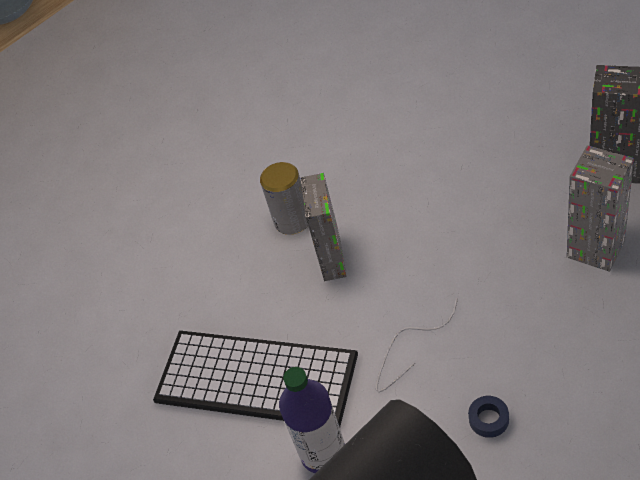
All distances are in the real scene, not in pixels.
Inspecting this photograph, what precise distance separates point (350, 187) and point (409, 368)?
394mm

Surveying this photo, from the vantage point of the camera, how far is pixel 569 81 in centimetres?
180.7

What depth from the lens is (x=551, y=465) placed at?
135.0cm

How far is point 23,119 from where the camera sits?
2012 mm

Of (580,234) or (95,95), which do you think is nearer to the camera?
(580,234)

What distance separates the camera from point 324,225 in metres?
1.507

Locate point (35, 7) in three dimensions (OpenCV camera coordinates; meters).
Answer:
(-0.654, -0.535, 2.237)

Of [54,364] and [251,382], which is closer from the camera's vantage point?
[251,382]

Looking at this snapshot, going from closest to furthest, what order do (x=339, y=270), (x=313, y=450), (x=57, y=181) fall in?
(x=313, y=450), (x=339, y=270), (x=57, y=181)

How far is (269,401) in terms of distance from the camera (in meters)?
1.472

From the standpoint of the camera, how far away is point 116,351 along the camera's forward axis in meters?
1.601

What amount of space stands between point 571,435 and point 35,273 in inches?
37.91

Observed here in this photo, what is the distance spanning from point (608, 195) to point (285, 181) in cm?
51.6

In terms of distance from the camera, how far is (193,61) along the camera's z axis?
6.672ft

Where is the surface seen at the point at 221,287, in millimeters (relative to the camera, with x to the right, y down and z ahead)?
(-167, 80, 1646)

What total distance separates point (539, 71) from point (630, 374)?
26.23 inches

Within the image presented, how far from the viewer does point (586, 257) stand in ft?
5.032
